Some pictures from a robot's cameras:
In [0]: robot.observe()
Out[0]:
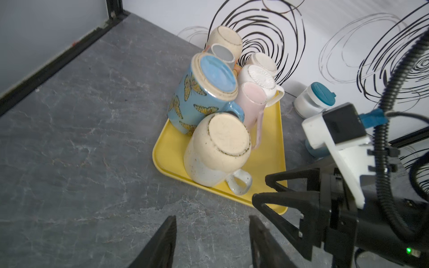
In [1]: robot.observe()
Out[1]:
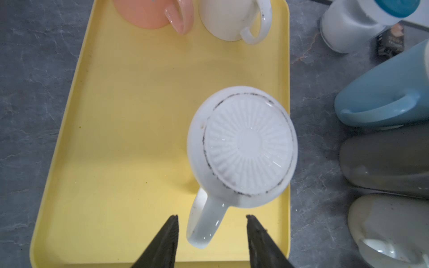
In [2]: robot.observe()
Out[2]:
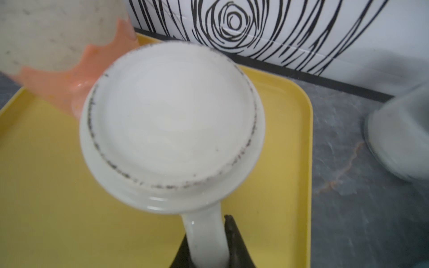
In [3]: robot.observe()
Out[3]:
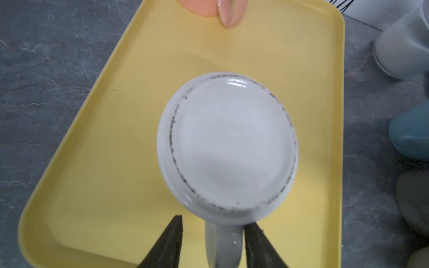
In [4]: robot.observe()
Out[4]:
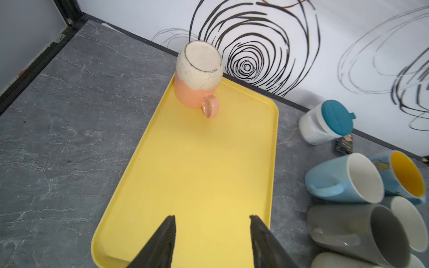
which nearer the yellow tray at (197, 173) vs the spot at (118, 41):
the yellow tray at (197, 173)
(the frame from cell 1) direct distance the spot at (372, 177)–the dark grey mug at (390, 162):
24 mm
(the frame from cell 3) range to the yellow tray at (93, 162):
135 mm
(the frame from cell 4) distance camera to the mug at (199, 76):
255 mm
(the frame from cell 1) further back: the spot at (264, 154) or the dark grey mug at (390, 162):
the dark grey mug at (390, 162)
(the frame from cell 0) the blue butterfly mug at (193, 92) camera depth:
214 mm
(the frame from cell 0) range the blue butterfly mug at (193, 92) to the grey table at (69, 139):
192 mm
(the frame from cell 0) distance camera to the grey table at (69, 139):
219 mm
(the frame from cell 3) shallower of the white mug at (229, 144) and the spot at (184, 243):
the white mug at (229, 144)
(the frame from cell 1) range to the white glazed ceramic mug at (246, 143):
113 mm
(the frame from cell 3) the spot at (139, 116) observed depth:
152 mm
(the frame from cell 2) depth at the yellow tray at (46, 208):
114 mm
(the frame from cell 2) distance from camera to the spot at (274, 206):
132 mm
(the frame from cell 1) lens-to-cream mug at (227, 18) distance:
190 mm
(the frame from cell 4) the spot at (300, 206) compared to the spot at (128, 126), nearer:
the spot at (128, 126)
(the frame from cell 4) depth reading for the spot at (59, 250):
199 mm
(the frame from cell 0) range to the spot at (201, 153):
198 mm
